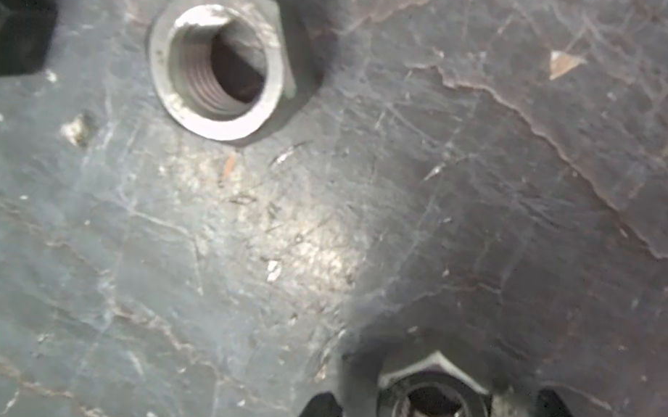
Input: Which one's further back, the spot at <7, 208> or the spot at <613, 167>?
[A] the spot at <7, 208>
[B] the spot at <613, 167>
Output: A
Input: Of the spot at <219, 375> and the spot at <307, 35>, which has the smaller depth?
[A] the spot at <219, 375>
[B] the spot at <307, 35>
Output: B
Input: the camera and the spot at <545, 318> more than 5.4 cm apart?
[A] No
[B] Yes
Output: B
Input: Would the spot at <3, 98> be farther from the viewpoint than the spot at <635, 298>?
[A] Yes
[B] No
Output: A
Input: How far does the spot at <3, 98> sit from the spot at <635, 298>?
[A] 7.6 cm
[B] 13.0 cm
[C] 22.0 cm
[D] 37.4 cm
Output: B
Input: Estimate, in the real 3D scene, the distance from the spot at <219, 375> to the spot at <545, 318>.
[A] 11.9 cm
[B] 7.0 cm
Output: B
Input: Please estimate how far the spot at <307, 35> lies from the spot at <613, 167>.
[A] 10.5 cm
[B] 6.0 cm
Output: B
